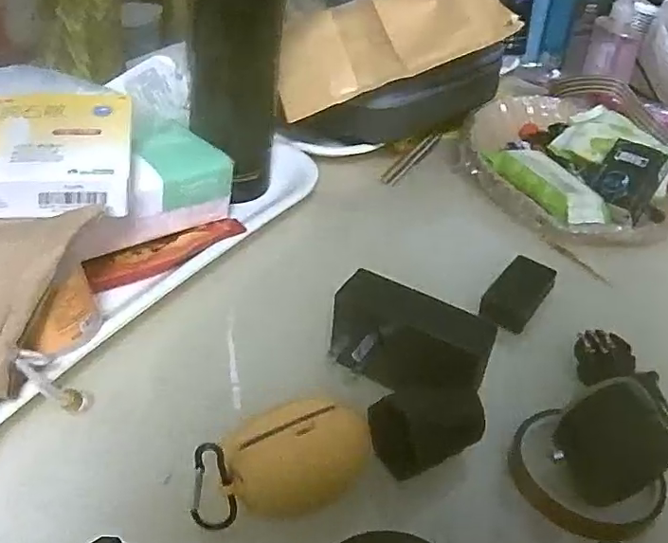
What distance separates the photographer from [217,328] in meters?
0.427

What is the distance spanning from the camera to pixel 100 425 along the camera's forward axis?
359mm

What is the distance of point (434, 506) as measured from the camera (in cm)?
33.6

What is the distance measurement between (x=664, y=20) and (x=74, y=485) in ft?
2.605

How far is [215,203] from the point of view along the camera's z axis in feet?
1.582

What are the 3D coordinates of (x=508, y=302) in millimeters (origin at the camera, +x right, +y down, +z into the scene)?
(114, 19, 452)

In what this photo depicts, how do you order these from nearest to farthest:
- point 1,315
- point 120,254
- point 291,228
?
point 1,315 → point 120,254 → point 291,228

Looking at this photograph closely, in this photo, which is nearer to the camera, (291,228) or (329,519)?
(329,519)

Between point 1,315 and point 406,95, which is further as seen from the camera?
point 406,95

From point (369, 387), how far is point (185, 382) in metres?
0.105

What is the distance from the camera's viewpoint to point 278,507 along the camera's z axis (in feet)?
1.003

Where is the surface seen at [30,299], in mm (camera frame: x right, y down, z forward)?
(-150, 10, 327)

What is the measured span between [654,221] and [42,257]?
48.4cm

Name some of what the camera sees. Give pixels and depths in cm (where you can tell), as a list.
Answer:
- white tray [263,218]: 49.1 cm
- small black box [519,294]: 46.1 cm
- black flask [240,38]: 46.4 cm
- tan earbud case [298,457]: 30.9 cm
- snack basket [586,171]: 60.5 cm
- amber tape ring [556,515]

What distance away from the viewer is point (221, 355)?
1.342 ft

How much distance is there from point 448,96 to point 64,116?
333 mm

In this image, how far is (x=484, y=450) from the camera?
368 mm

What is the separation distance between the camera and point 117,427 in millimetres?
359
